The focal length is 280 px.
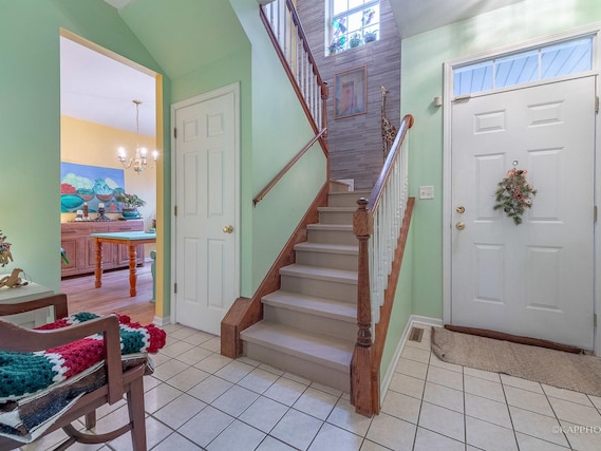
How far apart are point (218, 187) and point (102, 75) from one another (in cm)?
264

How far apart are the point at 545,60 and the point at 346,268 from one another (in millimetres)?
2313

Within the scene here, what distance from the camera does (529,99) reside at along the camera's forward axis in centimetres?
222

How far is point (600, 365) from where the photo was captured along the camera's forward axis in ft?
6.25

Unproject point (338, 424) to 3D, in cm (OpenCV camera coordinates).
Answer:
(20, 103, 144)

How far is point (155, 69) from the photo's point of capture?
2.60 m

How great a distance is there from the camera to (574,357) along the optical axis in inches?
79.1

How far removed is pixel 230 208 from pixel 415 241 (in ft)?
5.74

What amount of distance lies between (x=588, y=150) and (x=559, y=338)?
144 centimetres

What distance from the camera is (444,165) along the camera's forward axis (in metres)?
2.52

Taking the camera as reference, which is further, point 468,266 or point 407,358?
point 468,266

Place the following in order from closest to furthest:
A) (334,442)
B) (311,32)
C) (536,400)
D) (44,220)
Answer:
(334,442)
(536,400)
(44,220)
(311,32)

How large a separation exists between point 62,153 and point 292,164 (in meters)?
4.74

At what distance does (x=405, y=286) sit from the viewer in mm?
2330

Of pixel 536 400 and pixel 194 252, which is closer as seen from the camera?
pixel 536 400

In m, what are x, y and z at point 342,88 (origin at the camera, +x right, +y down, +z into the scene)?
(0.69, -2.23, 4.51)

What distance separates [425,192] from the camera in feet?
8.62

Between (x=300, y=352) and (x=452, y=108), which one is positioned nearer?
(x=300, y=352)

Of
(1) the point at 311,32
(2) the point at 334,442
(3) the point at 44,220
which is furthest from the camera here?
(1) the point at 311,32

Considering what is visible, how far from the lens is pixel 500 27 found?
7.57ft

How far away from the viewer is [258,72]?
2302 mm

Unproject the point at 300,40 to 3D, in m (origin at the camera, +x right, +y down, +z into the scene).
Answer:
(0.00, -2.02, 3.03)

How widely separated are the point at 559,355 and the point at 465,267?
84cm
